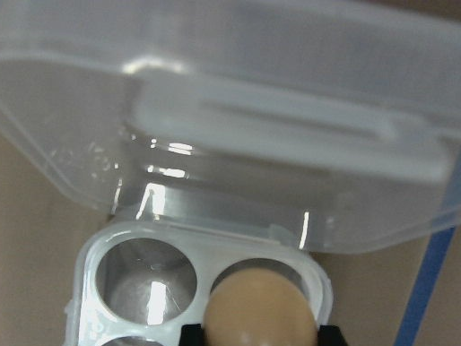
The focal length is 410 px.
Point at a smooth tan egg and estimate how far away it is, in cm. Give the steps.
Pixel: (259, 327)
Edge pixels: (204, 339), (317, 339)
Size in pixels = 317 − 204 = 113 px
True size ≈ 3.8 cm
Distance = focal length × true size / size in pixels = 410 × 3.8 / 113 = 13.8 cm
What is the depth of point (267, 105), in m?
0.167
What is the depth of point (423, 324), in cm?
20.9
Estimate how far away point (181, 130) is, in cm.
17.0
